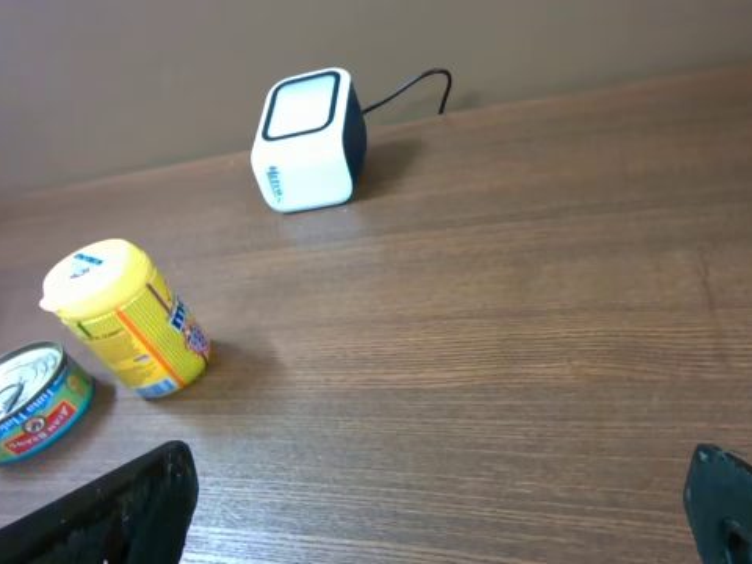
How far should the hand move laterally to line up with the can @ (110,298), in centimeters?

18.2 centimeters to the left

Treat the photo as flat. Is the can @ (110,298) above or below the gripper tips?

above

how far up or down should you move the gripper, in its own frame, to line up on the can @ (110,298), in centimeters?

5.2 centimeters down

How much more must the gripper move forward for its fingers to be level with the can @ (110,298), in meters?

0.174 meters

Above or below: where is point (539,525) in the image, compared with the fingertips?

below

